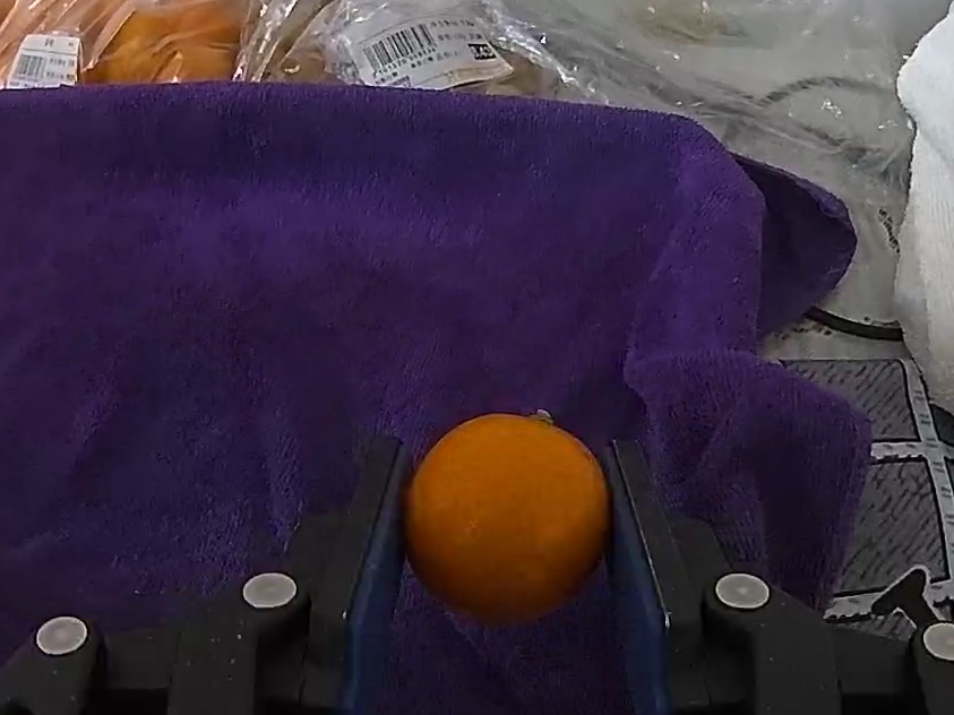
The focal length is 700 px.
From the viewpoint of this photo, the purple towel is 193 mm away.
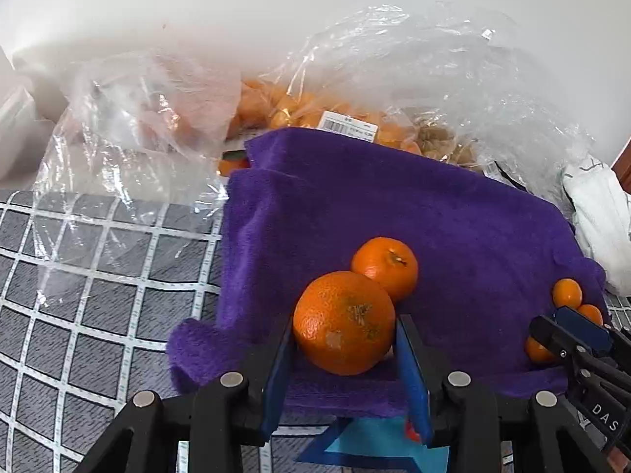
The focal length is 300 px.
From the viewpoint of this photo, the large orange at (344,315) is 104 mm away.
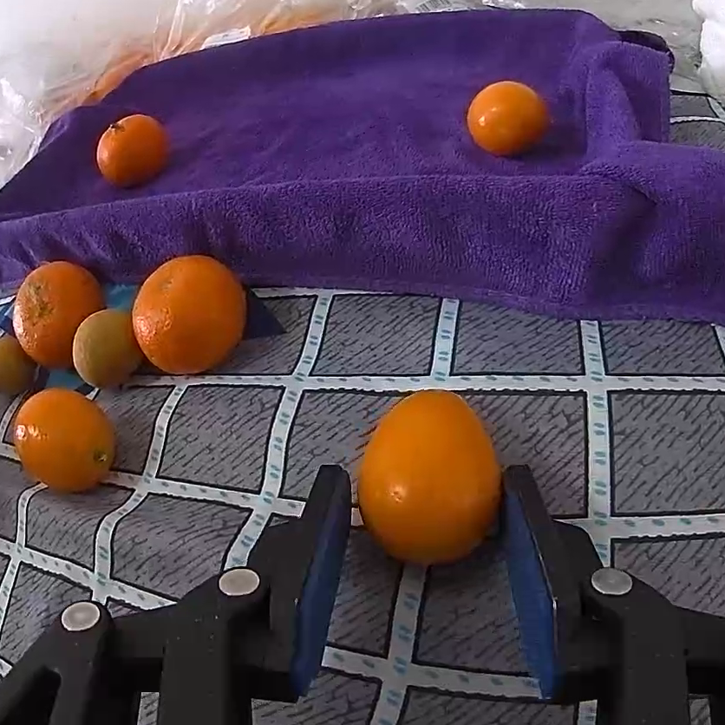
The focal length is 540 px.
From the viewpoint of this photo, the purple towel is 236 mm away.
